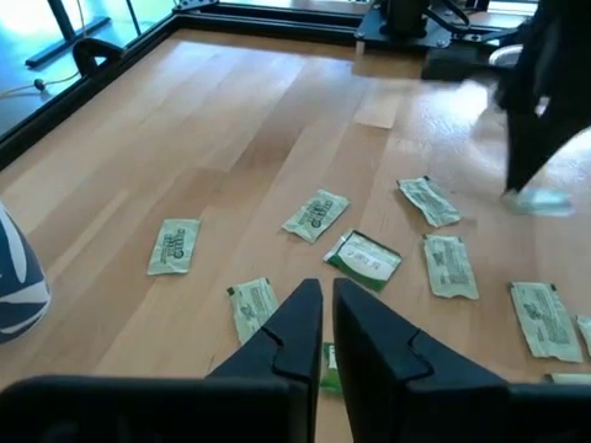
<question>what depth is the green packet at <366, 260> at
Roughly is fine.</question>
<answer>Around 13 in.</answer>
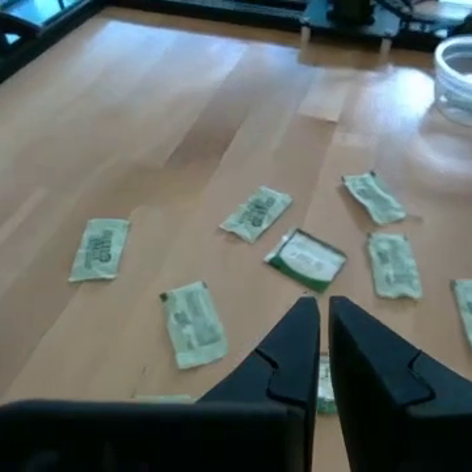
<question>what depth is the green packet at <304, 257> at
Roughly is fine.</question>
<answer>Around 13 in.</answer>
